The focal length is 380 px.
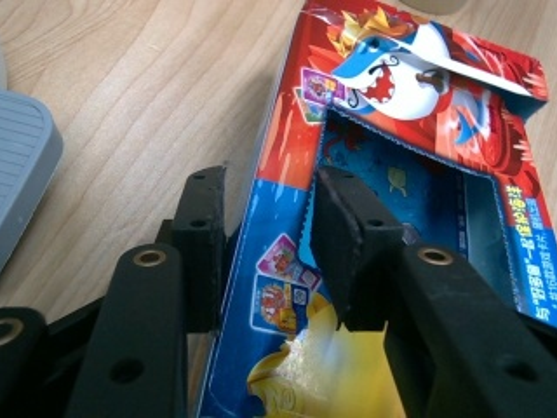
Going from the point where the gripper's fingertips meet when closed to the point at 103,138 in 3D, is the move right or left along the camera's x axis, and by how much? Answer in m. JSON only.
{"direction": "left", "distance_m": 0.061}

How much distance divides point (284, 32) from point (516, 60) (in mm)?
98

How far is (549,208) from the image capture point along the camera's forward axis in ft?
0.566

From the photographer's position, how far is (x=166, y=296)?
61 millimetres

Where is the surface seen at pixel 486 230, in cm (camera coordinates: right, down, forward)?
(6.8, 0.7, 13.0)

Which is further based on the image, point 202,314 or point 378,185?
point 378,185

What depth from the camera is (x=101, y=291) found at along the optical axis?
0.373ft

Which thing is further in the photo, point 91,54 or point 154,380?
point 91,54

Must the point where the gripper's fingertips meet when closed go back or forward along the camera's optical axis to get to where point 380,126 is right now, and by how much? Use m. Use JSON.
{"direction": "forward", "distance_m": 0.019}

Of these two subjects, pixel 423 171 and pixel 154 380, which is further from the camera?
pixel 423 171

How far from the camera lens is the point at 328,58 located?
0.422ft

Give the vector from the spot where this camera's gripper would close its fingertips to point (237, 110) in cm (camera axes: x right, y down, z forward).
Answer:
(-1.2, -3.7, 5.0)

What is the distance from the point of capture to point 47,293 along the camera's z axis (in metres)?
0.110

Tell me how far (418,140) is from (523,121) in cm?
4.9

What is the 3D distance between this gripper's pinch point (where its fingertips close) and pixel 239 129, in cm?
5.5

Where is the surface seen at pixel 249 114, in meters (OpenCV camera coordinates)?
(-0.012, -0.040, 0.158)

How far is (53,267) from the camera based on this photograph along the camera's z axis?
11.3 cm

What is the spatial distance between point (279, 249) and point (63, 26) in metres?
0.147

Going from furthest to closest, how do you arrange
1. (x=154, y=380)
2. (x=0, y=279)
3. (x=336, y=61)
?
1. (x=336, y=61)
2. (x=0, y=279)
3. (x=154, y=380)

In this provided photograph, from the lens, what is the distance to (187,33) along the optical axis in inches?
6.73

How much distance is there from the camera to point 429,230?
147 mm

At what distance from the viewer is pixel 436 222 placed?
0.491 ft

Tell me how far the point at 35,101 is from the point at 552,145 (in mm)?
219

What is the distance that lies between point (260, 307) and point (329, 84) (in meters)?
0.078

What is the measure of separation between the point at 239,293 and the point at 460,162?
90 mm

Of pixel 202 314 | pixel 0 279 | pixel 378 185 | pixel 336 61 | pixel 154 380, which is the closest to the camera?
pixel 154 380

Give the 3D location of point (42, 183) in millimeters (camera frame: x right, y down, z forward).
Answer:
(-66, -7, 100)
